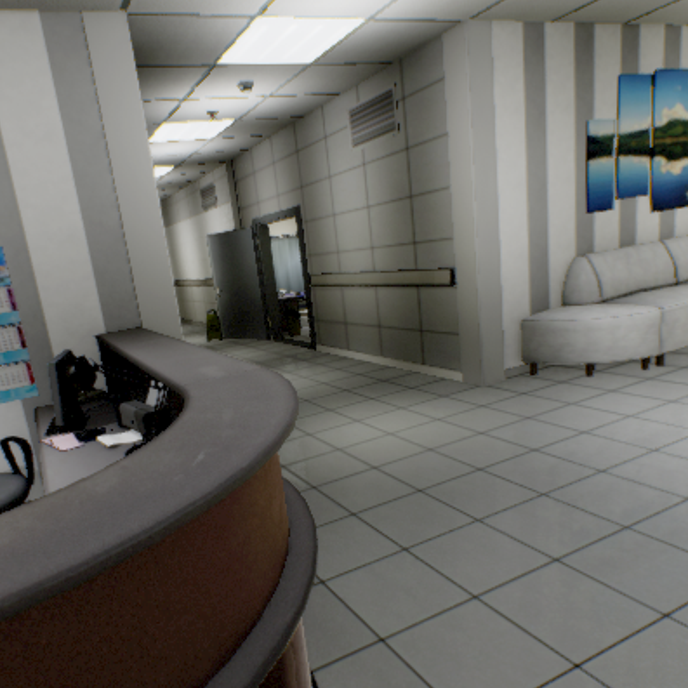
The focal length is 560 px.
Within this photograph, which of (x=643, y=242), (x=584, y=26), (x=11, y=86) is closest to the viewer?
(x=11, y=86)

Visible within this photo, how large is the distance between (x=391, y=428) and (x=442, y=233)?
7.37 ft

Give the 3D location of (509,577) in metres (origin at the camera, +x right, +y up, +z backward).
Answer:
(0.75, -1.09, -2.63)

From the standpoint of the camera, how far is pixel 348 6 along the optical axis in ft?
14.6

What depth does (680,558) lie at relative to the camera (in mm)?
2715

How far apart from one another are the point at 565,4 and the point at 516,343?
299 centimetres

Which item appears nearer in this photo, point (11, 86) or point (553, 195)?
point (11, 86)

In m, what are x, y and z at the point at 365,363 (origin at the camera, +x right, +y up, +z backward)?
(0.24, -0.29, -7.45)

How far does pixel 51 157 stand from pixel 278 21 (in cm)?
206

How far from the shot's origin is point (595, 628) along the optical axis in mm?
2277

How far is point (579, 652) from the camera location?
2149 mm

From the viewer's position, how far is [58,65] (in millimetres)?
3602

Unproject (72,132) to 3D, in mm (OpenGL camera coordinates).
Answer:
(-1856, 1424, -3673)

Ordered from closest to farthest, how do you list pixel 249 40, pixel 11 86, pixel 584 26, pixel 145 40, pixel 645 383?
1. pixel 11 86
2. pixel 145 40
3. pixel 249 40
4. pixel 645 383
5. pixel 584 26

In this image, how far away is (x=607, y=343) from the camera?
18.5ft

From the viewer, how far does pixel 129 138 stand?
385 cm

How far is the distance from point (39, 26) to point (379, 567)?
12.8 feet

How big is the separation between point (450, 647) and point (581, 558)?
907 mm

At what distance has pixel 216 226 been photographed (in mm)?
11649

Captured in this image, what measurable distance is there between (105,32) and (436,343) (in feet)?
14.0

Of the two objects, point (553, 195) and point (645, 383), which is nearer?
point (645, 383)

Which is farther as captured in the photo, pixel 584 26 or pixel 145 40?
pixel 584 26

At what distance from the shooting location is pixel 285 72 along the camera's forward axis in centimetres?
572
